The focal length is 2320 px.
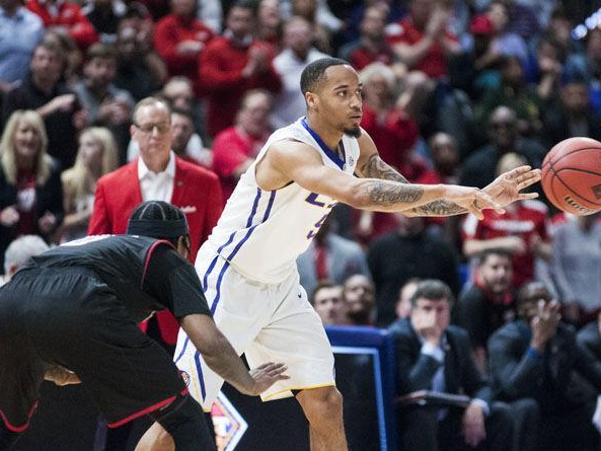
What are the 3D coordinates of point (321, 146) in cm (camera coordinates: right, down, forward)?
(11, -39, 1144)

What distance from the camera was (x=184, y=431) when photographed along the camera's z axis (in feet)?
31.7

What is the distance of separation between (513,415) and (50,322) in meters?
6.65

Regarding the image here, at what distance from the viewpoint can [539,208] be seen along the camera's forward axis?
2001 centimetres

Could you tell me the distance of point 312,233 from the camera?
11672mm

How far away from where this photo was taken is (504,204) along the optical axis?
34.6 ft

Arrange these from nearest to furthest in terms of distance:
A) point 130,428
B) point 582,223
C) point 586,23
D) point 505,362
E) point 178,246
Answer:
1. point 178,246
2. point 130,428
3. point 505,362
4. point 582,223
5. point 586,23

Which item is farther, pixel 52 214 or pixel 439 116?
pixel 439 116

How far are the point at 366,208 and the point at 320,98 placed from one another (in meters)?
1.09

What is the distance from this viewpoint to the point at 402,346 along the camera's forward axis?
15.1 m

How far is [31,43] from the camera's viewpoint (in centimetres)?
2004

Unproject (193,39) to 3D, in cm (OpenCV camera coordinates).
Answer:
(-102, -177, 2200)

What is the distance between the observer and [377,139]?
20.9 meters

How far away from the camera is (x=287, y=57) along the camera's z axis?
2142 cm

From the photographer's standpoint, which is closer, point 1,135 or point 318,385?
point 318,385

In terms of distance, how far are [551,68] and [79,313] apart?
17.2 metres

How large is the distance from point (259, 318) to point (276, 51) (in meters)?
10.7

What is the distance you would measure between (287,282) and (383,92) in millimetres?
9186

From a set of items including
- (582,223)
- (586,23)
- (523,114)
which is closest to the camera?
(582,223)

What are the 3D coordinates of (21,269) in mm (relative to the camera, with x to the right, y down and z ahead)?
(-1166, 182, 9709)

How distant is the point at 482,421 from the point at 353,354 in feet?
4.24

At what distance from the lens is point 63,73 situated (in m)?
19.8

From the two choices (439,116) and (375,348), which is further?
(439,116)
